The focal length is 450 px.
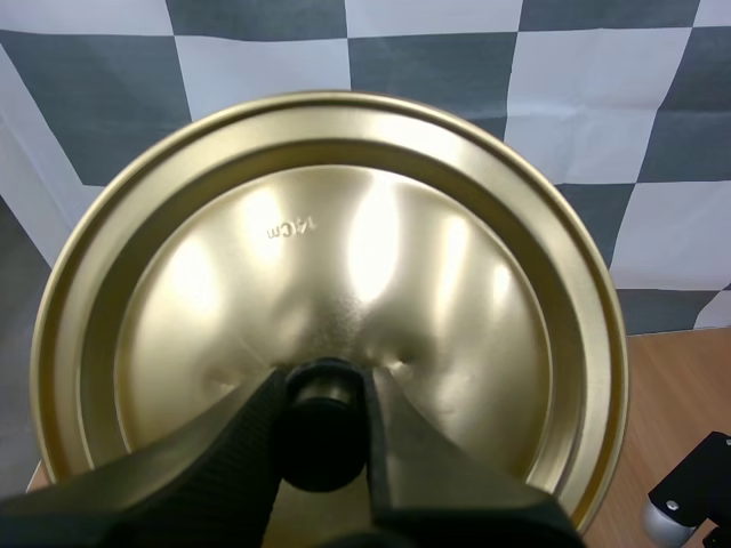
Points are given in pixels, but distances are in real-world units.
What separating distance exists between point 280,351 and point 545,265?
100mm

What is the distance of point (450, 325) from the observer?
6.45 inches

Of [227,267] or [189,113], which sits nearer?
[227,267]

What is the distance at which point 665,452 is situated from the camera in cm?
49.8

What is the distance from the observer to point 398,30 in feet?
1.292

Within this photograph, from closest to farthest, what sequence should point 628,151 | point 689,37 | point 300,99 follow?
point 300,99
point 689,37
point 628,151

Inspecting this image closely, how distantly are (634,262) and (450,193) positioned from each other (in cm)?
50.3

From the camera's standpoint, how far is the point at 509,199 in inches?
6.27

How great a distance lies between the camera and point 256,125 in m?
0.156

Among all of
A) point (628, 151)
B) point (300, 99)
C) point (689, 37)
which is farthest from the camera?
point (628, 151)

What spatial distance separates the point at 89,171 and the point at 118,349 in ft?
1.261

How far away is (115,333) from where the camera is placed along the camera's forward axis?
0.534 feet

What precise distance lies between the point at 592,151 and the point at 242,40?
0.368 meters

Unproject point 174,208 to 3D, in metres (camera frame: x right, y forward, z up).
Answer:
(-0.071, 0.158, 0.023)

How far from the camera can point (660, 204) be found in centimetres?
51.3

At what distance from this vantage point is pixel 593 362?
0.161 meters

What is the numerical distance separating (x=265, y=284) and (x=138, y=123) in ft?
1.170

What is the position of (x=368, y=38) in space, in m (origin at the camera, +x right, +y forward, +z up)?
(-0.005, 0.395, 0.210)

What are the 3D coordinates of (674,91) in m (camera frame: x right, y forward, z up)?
(0.298, 0.435, 0.180)

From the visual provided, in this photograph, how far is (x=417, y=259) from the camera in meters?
0.162

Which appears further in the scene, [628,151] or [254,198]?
[628,151]

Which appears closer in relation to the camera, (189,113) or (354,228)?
(354,228)

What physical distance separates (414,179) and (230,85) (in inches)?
12.48
